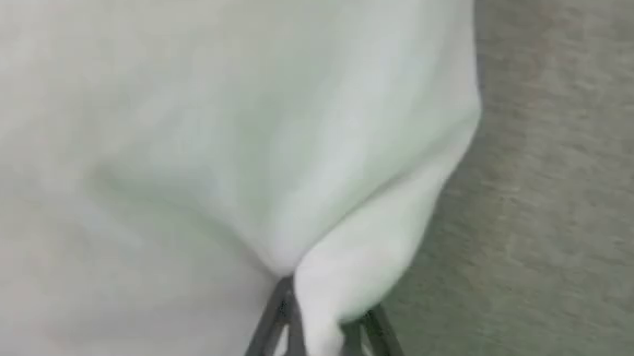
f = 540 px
<question>How far does the camera sit from the surface at column 293, row 47, in centimeters? A rough figure will do. Just the number.</question>
<answer>11</answer>
<question>Check whether the distance from the camera to the surface at column 607, row 10 exceeds 20 cm. Yes or no?</question>
<answer>no</answer>
<question>What's the depth to the surface at column 274, row 254, in centimeters? A rough figure will do. Just the number.</question>
<answer>11</answer>
<question>distance from camera to the surface at column 215, row 47, in centimeters? A rough figure will do. Just the number.</question>
<answer>11</answer>
<question>How far away from the viewer does the surface at column 256, row 80 sit, in centimeters? A rough figure will do. Just the number.</question>
<answer>11</answer>
<question>The surface at column 251, row 166 — depth, in centimeters? A rough figure will do. Just the number.</question>
<answer>11</answer>
<question>From this vantage point, how far off is the surface at column 340, row 109, in centimeters? A rough figure will do. Just the number.</question>
<answer>10</answer>
